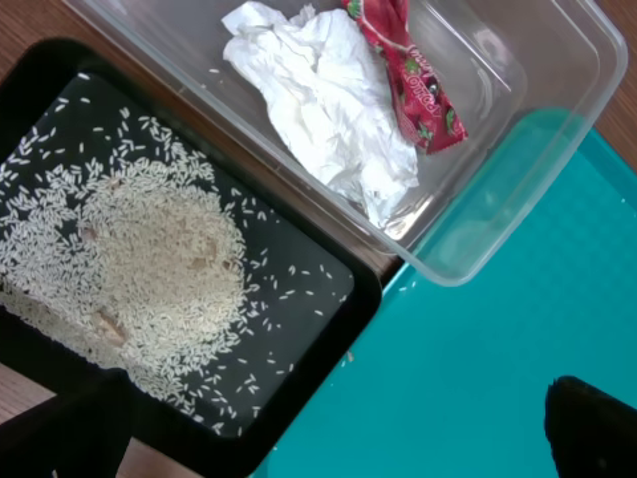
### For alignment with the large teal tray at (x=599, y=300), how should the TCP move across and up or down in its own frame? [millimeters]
The in-plane displacement from the gripper axis to the large teal tray at (x=599, y=300) amounts to 235 millimeters right and 150 millimeters down.

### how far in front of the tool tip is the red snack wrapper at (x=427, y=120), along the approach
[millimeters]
The remaining forward travel before the fingers are even with the red snack wrapper at (x=427, y=120) is 224 millimeters.

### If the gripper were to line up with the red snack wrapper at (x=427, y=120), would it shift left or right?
With the gripper as reference, the red snack wrapper at (x=427, y=120) sits to the right.

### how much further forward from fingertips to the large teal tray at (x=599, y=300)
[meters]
The fingertips would come level with the large teal tray at (x=599, y=300) after a forward move of 0.258 meters.

